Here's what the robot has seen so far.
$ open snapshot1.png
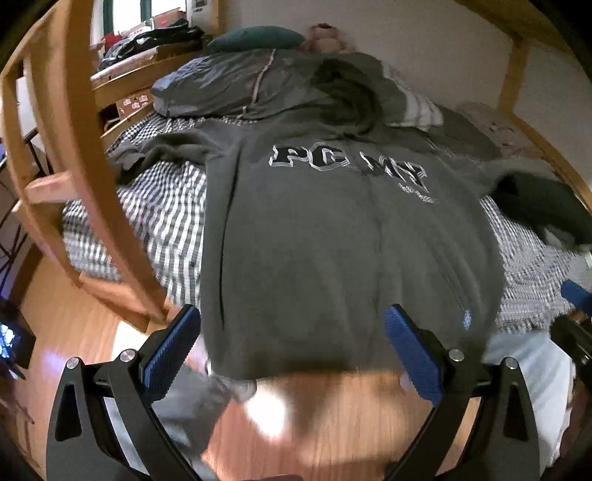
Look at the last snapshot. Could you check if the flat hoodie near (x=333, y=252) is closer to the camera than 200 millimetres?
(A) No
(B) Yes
(A)
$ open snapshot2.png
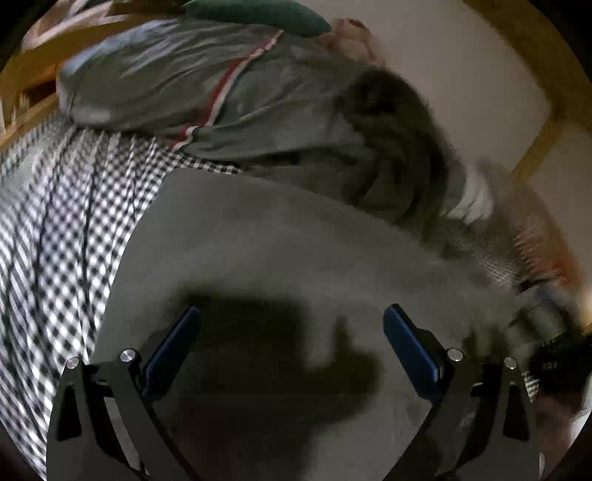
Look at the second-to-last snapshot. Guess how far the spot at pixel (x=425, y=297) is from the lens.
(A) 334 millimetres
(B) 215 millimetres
(A)
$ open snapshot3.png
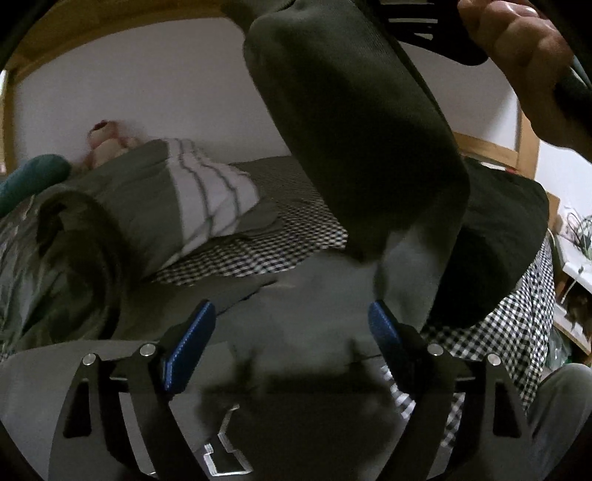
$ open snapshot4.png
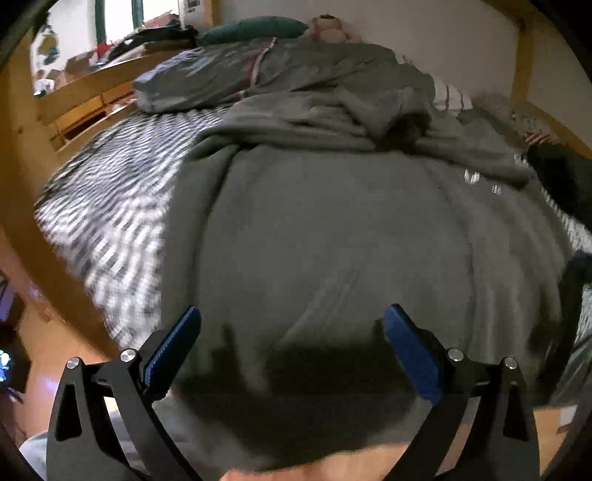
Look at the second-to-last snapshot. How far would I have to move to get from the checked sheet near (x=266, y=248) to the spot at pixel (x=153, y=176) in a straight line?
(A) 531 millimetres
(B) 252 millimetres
(B)
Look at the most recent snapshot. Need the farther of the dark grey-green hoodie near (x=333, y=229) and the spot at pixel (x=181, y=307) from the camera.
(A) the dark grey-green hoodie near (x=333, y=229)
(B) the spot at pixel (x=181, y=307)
(A)
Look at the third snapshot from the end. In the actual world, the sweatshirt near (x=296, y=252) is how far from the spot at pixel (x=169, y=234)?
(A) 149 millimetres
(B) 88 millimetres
(B)
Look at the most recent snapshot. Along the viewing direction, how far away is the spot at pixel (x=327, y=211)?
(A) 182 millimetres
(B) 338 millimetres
(A)
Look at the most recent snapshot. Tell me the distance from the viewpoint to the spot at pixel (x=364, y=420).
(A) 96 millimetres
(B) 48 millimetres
(A)
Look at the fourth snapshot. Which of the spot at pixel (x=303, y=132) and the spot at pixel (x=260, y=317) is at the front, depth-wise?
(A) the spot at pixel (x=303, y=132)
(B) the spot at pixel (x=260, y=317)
(B)
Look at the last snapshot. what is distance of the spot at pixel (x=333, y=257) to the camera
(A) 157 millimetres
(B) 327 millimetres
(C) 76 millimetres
(A)
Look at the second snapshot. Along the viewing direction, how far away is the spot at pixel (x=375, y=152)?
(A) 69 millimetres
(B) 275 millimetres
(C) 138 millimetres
(B)
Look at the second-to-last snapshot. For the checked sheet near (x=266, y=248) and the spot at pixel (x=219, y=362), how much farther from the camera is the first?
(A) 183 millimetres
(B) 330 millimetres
(A)
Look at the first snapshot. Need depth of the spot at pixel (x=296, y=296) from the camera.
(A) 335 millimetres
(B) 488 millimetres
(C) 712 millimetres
(A)
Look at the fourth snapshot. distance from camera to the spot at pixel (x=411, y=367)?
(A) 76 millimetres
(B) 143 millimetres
(A)
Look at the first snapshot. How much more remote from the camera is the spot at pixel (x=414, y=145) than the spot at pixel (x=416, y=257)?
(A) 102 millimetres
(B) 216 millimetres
(B)
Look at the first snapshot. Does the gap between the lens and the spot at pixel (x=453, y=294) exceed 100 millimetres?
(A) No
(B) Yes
(B)
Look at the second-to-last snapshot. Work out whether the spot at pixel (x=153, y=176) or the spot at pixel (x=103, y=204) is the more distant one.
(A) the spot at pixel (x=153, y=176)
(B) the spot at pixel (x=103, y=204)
(A)
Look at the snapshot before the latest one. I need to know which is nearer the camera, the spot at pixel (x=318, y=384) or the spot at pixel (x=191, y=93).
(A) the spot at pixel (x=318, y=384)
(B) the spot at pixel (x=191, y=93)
(A)
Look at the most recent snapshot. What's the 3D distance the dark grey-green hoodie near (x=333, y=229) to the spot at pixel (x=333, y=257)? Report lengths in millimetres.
25 millimetres
